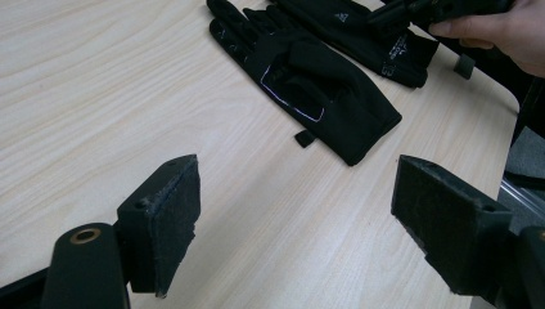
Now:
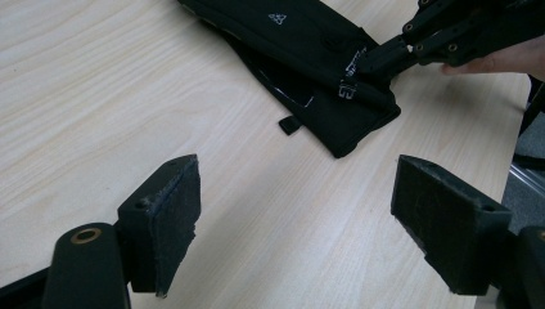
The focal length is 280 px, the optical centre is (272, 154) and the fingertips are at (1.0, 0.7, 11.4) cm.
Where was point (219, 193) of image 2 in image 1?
[227, 204]
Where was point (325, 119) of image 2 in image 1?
[337, 130]
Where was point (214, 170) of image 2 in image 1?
[222, 182]
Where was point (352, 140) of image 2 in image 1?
[364, 149]
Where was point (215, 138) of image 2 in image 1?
[224, 152]
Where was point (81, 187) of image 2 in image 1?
[99, 196]
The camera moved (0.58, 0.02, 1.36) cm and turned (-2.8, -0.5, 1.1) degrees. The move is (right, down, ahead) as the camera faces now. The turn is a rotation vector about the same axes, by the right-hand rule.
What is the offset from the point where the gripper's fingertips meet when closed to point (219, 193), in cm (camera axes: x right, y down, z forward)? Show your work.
Match in image 1: (227, 204)
Lens distortion: small
Without the rotation = (227, 204) rotated by (2.8, 0.5, -1.1) degrees = (231, 191)
Shift in x = 231 - 219 = 12 px
Pixels from centre = 231 - 272 = -41 px
Depth = (focal length * move right - pixels from centre * move ahead) / shift = (280 * 0.58 - (-41) * 1.36) / 12 = (162.4 - (-55.76)) / 12 = 218.16 / 12 = 18.2 cm
Right of the camera = (x - centre x) * depth / focal length = (219 - 272) * 18.2 / 280 = -3.4 cm
Down from the camera = (y - centre y) * depth / focal length = (193 - 154) * 18.2 / 280 = 2.5 cm
From the fingertips = (right, down, depth) - fingertips = (-3.4, 2.5, 18.2) - (1.0, 0.7, 11.4) = (-4.4, 1.8, 6.8) cm
Would closing now pinch that exact spot? no
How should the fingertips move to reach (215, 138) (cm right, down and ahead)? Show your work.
Match in image 1: (224, 152)
Lens distortion: small
Without the rotation = (224, 152) rotated by (2.8, 0.5, -1.1) degrees = (226, 139)
Shift in x = 226 - 215 = 11 px
Pixels from centre = 226 - 272 = -46 px
Depth = (focal length * move right - pixels from centre * move ahead) / shift = (280 * 0.58 - (-46) * 1.36) / 11 = (162.4 - (-62.56)) / 11 = 224.96 / 11 = 20.5 cm
Right of the camera = (x - centre x) * depth / focal length = (215 - 272) * 20.5 / 280 = -4.2 cm
Down from the camera = (y - centre y) * depth / focal length = (138 - 154) * 20.5 / 280 = -1.2 cm
From the fingertips = (right, down, depth) - fingertips = (-4.2, -1.2, 20.5) - (1.0, 0.7, 11.4) = (-5.2, -1.9, 9.1) cm
Would closing now pinch that exact spot? no
